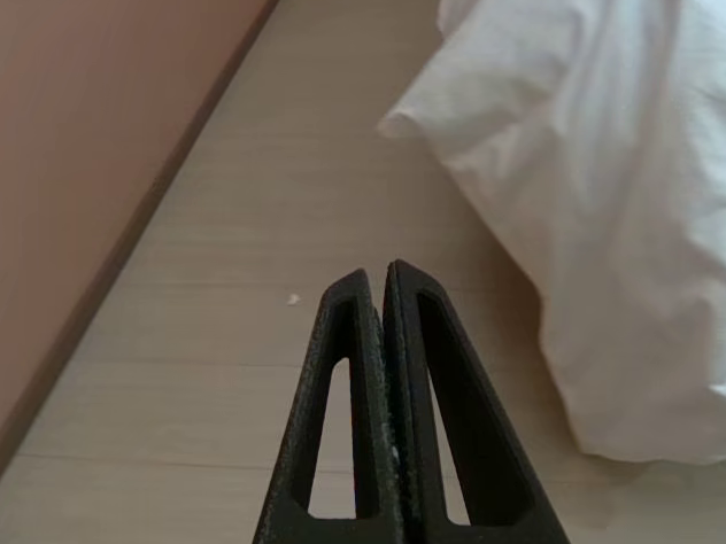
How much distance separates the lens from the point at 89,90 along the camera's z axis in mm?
1232

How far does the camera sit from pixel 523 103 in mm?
760

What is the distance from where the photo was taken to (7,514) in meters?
0.897

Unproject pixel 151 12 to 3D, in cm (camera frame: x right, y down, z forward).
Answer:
(-42.2, -51.2, 149.6)

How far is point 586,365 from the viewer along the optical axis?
0.807 meters

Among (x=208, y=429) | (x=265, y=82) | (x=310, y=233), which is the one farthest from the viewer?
(x=265, y=82)

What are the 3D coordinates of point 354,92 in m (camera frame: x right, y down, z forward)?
(-0.027, -0.451, 1.939)

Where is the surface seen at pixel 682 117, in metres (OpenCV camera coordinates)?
(0.256, -0.123, 0.633)

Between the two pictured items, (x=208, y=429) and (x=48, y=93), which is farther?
(x=48, y=93)

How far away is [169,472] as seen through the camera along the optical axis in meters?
0.946

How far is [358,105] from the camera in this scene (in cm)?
187.1

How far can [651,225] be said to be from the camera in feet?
2.184

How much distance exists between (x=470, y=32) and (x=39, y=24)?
2.140 ft

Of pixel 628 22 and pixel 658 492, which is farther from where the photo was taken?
pixel 658 492

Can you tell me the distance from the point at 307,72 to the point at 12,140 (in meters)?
1.184

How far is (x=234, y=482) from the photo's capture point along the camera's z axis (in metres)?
0.928

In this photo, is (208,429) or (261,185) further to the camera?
(261,185)

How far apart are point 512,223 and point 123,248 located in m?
0.793

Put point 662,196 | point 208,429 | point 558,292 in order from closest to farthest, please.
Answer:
point 662,196, point 558,292, point 208,429

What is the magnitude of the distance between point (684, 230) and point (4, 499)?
840 millimetres

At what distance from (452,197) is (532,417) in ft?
1.944

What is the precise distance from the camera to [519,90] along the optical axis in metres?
0.756

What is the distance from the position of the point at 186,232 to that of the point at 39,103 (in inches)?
16.42
